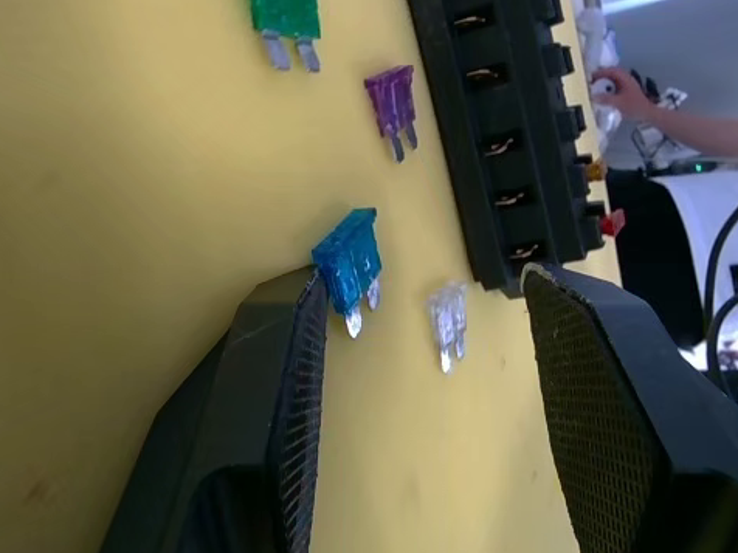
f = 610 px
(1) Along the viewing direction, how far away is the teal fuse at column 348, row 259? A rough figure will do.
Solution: 10cm
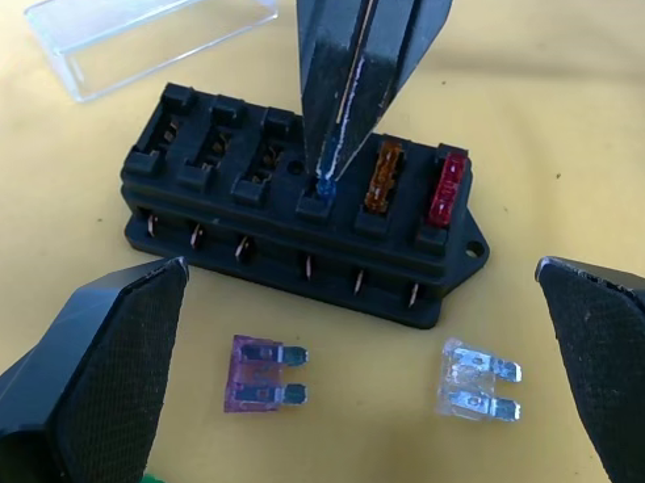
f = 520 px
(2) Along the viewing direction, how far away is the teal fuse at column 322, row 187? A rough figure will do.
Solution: 13cm
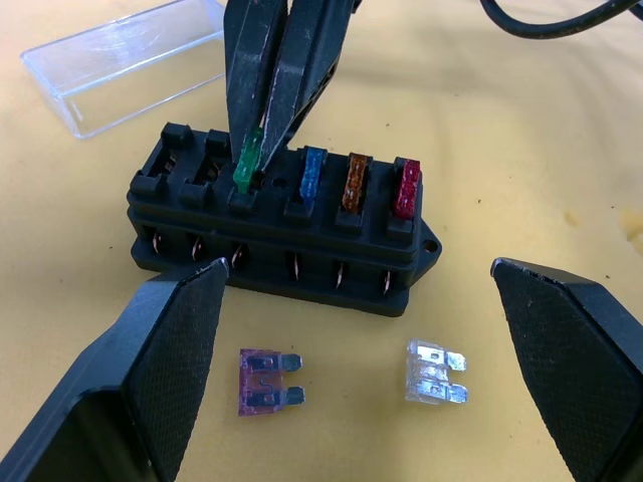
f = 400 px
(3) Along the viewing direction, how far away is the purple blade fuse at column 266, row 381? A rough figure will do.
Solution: 12cm
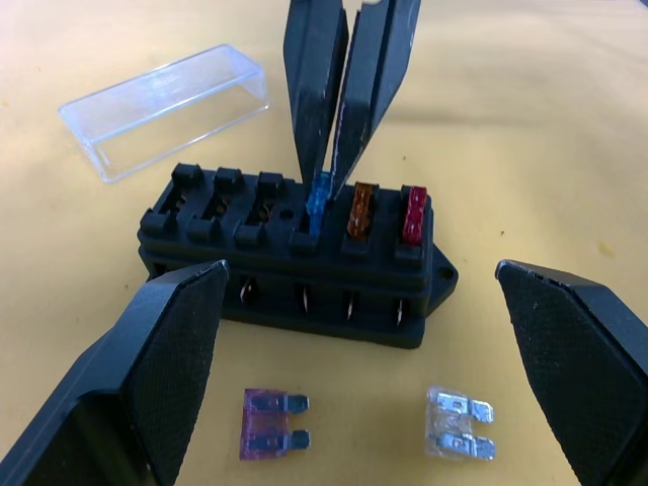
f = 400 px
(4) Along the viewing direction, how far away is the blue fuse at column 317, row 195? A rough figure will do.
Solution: 13cm
